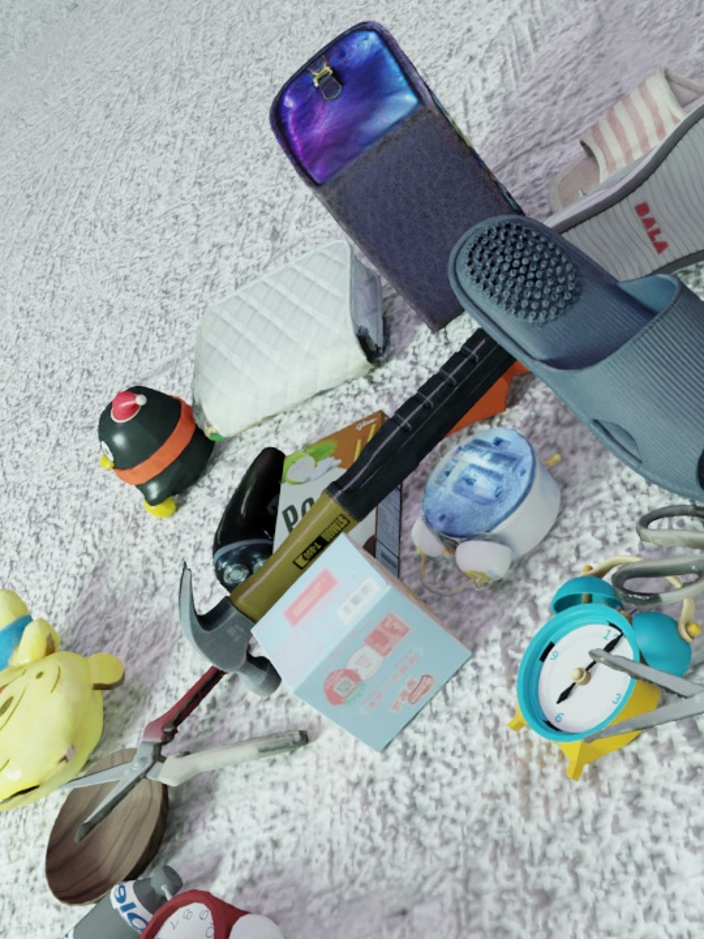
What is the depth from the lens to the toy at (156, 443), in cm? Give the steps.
Edges: (110, 401), (194, 483)
Actual size parallel to the image plane ≈ 10.9 cm
Size in the image = √((194 - 110)² + (483 - 401)²) = 117 px
Focal length ≈ 1200 px
Depth = focal length · actual size / size in the image = 1200 · 10.9 / 117 = 111.8 cm
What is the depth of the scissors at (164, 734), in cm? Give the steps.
Edges: (74, 831), (306, 732)
Actual size parallel to the image plane ≈ 18.2 cm
Size in the image = √((306 - 74)² + (831 - 732)²) = 252 px
Depth = focal length · actual size / size in the image = 1200 · 18.2 / 252 = 86.7 cm
